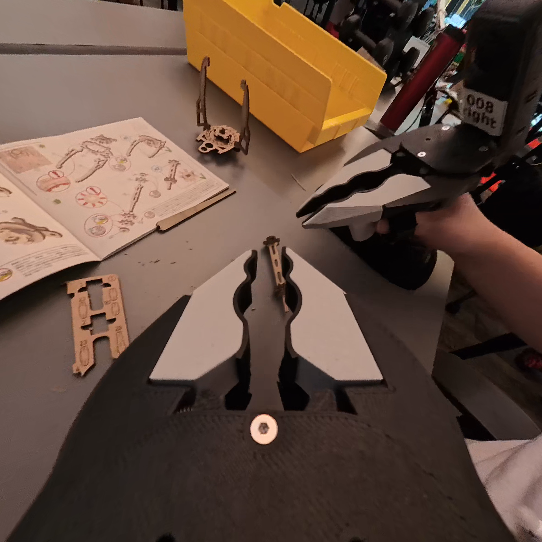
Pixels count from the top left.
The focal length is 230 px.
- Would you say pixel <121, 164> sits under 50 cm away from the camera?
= Yep
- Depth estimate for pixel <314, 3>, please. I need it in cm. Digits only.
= 338.1
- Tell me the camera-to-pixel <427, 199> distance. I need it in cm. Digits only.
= 17.4
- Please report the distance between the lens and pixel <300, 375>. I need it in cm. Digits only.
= 7.2
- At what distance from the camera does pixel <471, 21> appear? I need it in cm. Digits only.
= 14.3
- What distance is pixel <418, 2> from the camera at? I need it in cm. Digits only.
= 68.8
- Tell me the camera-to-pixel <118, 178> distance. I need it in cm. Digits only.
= 22.0
